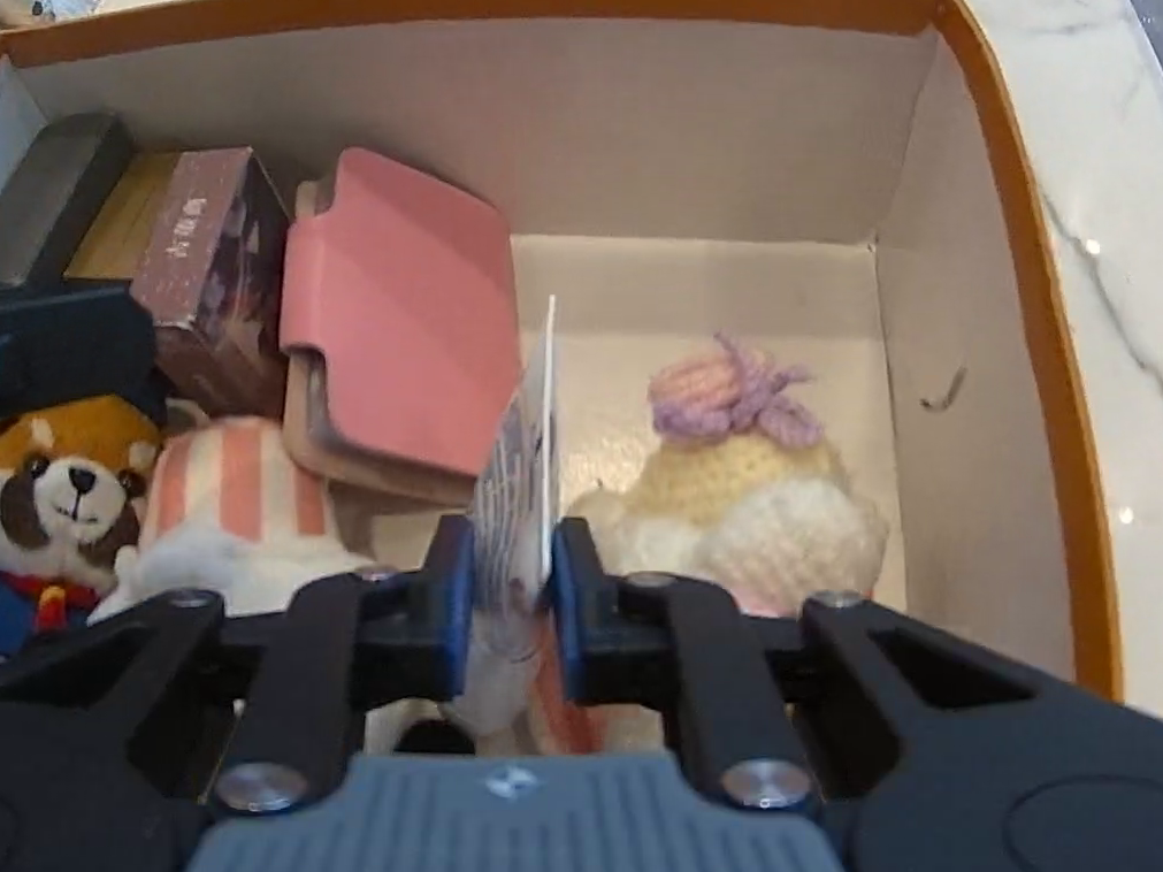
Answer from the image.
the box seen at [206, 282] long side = 0.07 metres
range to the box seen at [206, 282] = 0.20 metres
